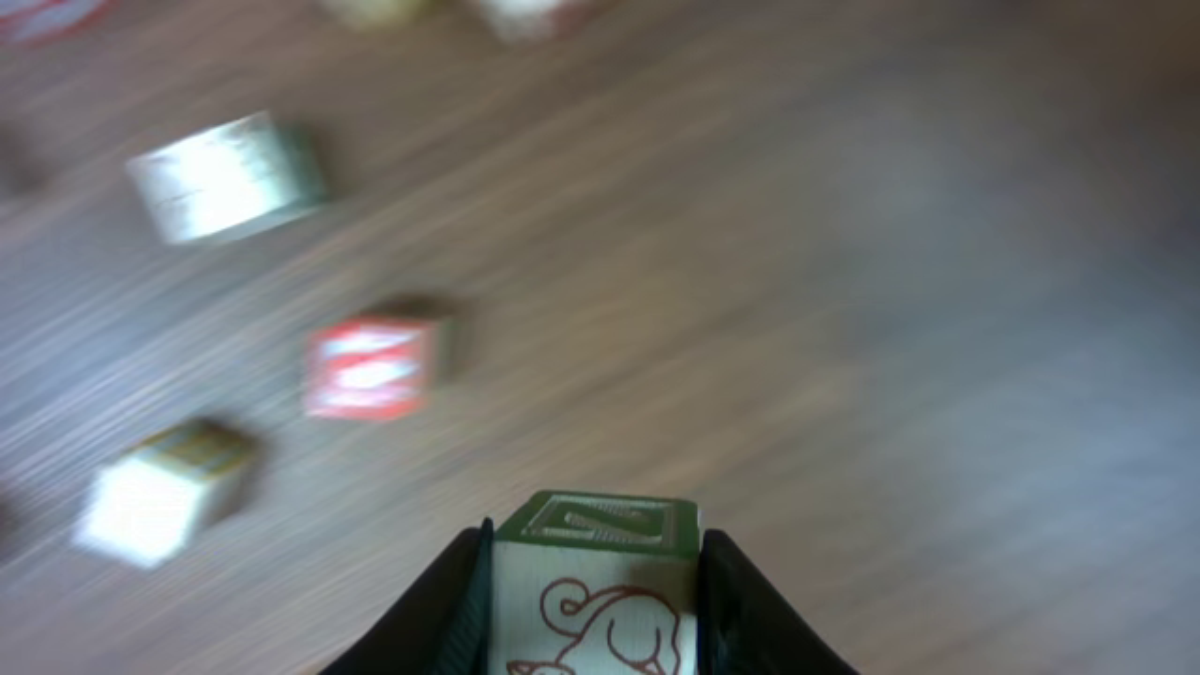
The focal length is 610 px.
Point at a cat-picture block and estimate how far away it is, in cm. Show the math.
Pixel: (593, 552)
Edge pixels: (493, 582), (694, 585)
Span in the image = √((694 − 493)² + (585 − 582)²) = 201 px
Real span ≈ 2.8 cm
Depth = focal length × real span / span in the image = 610 × 2.8 / 201 = 8.5 cm
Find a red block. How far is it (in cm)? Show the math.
Pixel: (372, 359)
Edge pixels: (369, 419), (375, 317)
Span in the image = √((375 − 369)² + (419 − 317)²) = 102 px
Real span ≈ 3.5 cm
Depth = focal length × real span / span in the image = 610 × 3.5 / 102 = 20.9 cm
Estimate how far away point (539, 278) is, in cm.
23.1
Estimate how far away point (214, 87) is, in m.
0.22
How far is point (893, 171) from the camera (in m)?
0.23
